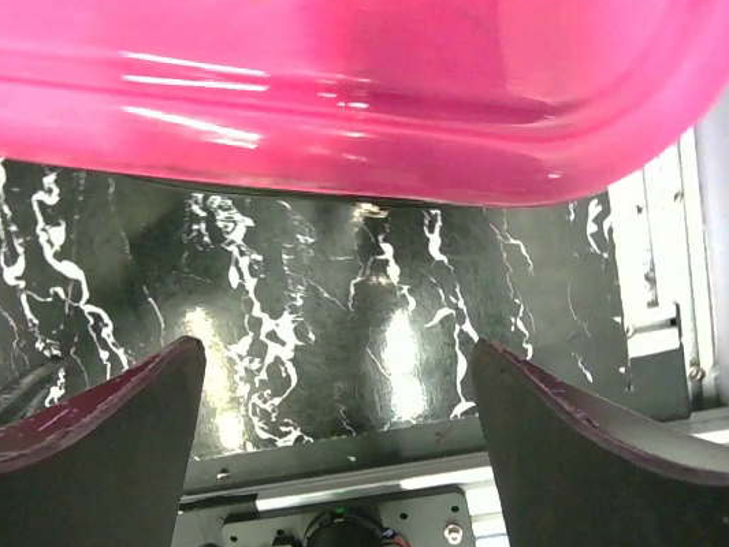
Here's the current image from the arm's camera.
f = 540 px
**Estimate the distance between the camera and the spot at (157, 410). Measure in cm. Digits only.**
11.1

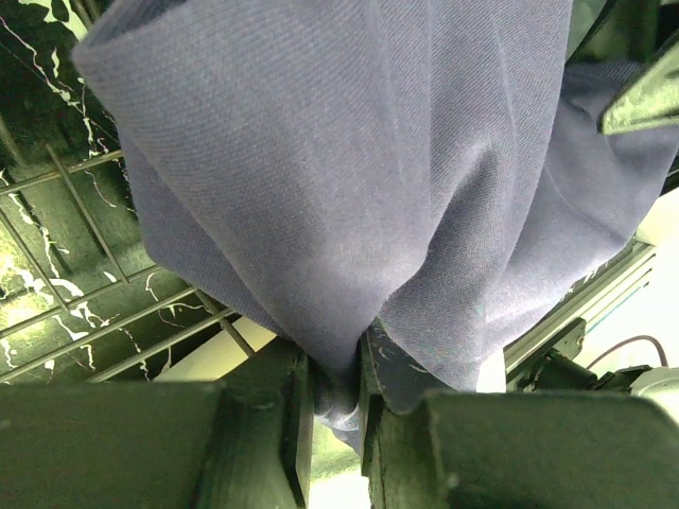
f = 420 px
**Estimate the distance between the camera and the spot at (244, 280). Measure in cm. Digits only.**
9.2

